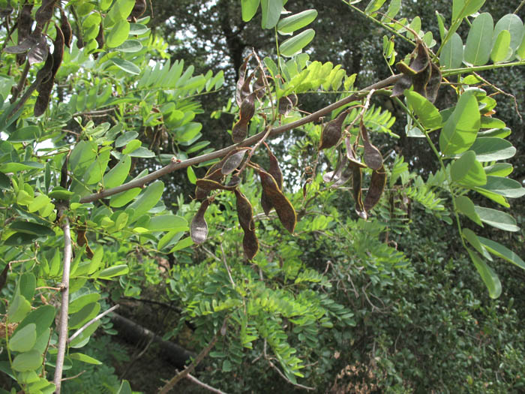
**In three-dimensional space, how far apart are the dark brown pod pair @ (247,224) and the tree branch @ (242,144)?**
About 7.0 centimeters

**open gripper how much for the green leaf @ (460,126)?**
About 2.6 centimeters

**The dried seed pod @ (278,201) width?**
About 1.3 centimeters

**From the camera, how far is the tree branch @ (242,144)?**
About 57.8 centimeters

**What distance separates the green leaf @ (460,126) from the camera?**
About 52.6 centimeters

**What is the length of the green leaf @ (460,126) at its widest or tallest, whichever is longer?**
About 5.1 centimeters

**From end to end, how long is the dark brown pod pair @ (247,224)?**
About 5.8 centimeters

**how long the dried seed pod @ (278,201) is?**
About 5.8 centimeters

